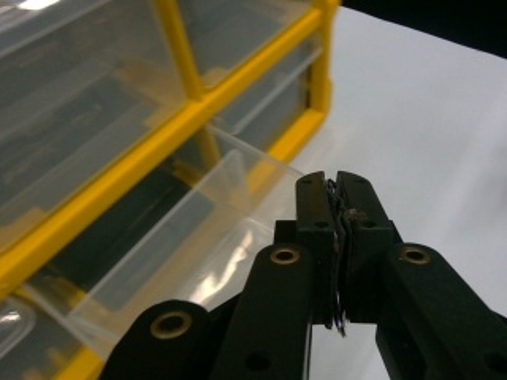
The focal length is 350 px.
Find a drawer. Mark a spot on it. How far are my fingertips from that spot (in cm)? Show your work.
Where the fingertips would meet: pixel (327, 213), depth: about 11.4 cm
Drawer: pixel (187, 262), depth: about 22.4 cm
Ahead = object depth - fingertip depth = 22.4 - 11.4 = 11.0 cm
Right of the fingertips: about -8.1 cm
Down from the fingertips: about 3.9 cm
Distance = sqrt(ahead^2 + right^2 + down^2) = sqrt(11.0^2 + (-8.1)^2 + 3.9^2) = 14.2 cm
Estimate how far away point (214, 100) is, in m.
0.196
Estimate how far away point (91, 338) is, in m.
0.142
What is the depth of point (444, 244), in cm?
27.1
